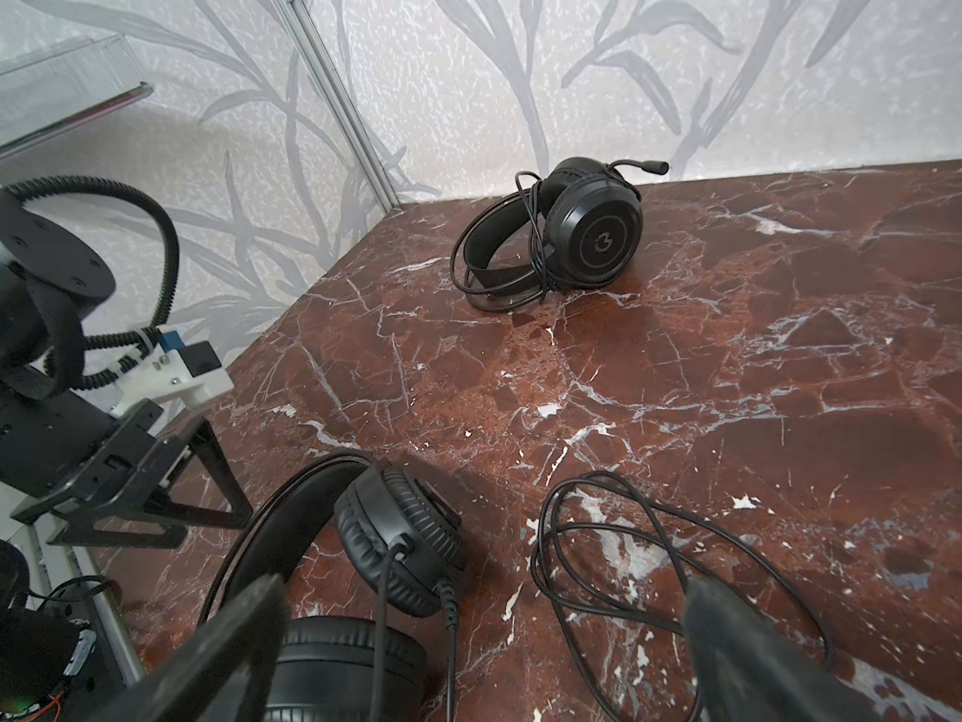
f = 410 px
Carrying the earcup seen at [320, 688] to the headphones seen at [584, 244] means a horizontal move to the right in the frame.
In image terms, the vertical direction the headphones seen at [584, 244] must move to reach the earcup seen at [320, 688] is down.
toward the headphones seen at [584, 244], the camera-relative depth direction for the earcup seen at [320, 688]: farther
